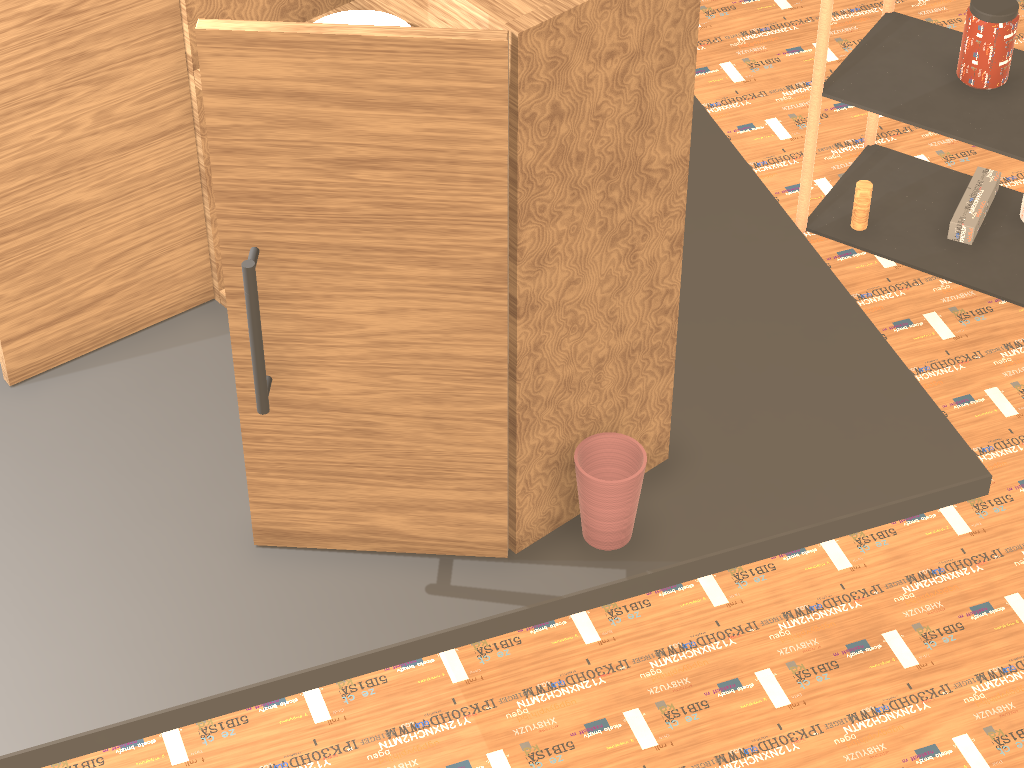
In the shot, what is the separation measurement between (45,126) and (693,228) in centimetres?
73.9

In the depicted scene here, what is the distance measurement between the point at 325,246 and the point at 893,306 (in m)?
1.938

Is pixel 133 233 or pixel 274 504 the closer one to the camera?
pixel 274 504

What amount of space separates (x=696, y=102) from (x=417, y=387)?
0.832m

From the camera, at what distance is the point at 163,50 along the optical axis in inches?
81.01

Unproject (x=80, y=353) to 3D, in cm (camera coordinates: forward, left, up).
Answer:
(221.2, 44.7, 3.2)

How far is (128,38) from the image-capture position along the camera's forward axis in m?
2.025

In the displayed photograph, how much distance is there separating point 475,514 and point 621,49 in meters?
0.477

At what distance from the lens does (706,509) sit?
205.4 centimetres

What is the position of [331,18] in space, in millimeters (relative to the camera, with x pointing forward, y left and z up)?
(2087, 176, 357)

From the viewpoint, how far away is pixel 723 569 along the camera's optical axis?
2.030 meters

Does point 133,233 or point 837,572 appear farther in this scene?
point 837,572

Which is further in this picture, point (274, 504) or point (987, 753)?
point (987, 753)

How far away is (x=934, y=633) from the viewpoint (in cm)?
300.6

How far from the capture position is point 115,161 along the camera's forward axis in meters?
2.098

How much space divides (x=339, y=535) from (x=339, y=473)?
0.268 ft

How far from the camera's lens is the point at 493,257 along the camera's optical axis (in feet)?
5.780

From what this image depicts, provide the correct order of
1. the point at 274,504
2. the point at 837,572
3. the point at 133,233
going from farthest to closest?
the point at 837,572, the point at 133,233, the point at 274,504

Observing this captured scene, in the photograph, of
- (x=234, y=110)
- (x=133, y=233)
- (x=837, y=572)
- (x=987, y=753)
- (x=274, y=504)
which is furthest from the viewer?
(x=837, y=572)

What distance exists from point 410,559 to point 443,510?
70mm

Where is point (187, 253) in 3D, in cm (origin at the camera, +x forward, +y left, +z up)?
(222.4, 33.8, 13.6)

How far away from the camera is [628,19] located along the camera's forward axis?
1705 millimetres

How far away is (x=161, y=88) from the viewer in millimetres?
2082
